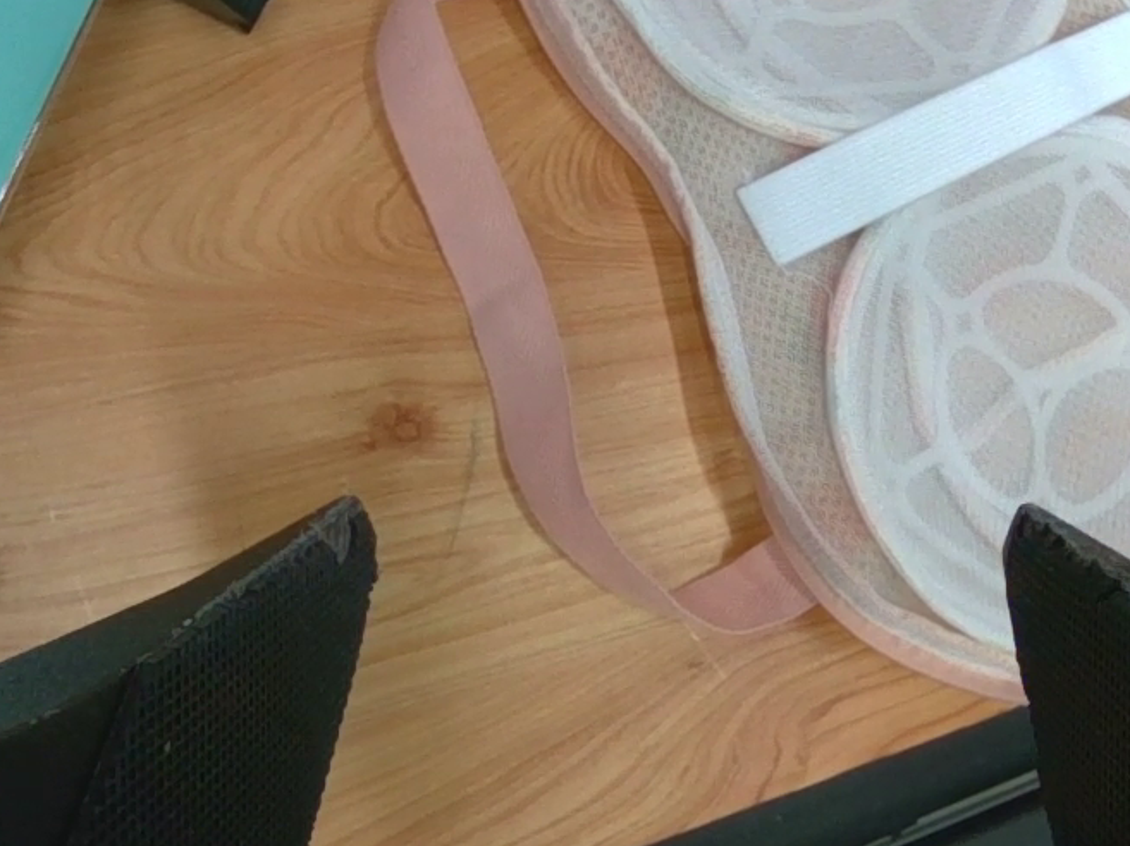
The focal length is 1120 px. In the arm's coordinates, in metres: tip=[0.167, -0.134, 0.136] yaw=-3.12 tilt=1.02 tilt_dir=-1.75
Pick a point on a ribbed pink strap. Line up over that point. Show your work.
Ribbed pink strap: pixel (740, 599)
Where the gripper would land: (517, 515)
Offset right in the picture ≈ 0.060 m
Offset up in the picture ≈ -0.021 m
Picture right, in the arm's axes = (cos(yaw), sin(yaw)) = (cos(-3.12), sin(-3.12)) = (-1.000, -0.022)
Picture up, in the arm's axes = (-sin(yaw), cos(yaw)) = (0.022, -1.000)
Move = offset right * picture right + offset up * picture up = 0.060 * (-1.000, -0.022) + (-0.021) * (0.022, -1.000) = (-0.060, 0.020) m
Target = tip + move = (0.167, -0.134) + (-0.060, 0.020) = (0.107, -0.114) m
Length of the move = sqrt((-0.060)^2 + 0.020^2) = 0.063 m
Lined up to begin with (within 0.02 m)? 0.063 >= 0.02, so no
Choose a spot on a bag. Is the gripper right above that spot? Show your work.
Bag: pixel (1068, 52)
Where the gripper would land: (517, 515)
Offset right in the picture ≈ 0.149 m
Offset up in the picture ≈ 0.132 m
Picture right, in the arm's axes = (cos(yaw), sin(yaw)) = (cos(-3.12), sin(-3.12)) = (-1.000, -0.022)
Picture up, in the arm's axes = (-sin(yaw), cos(yaw)) = (0.022, -1.000)
Move = offset right * picture right + offset up * picture up = 0.149 * (-1.000, -0.022) + 0.132 * (0.022, -1.000) = (-0.146, -0.135) m
Target = tip + move = (0.167, -0.134) + (-0.146, -0.135) = (0.021, -0.269) m
Length of the move = sqrt((-0.146)^2 + (-0.135)^2) = 0.199 m
Lined up (within 0.02 m)? 0.199 >= 0.02, so no
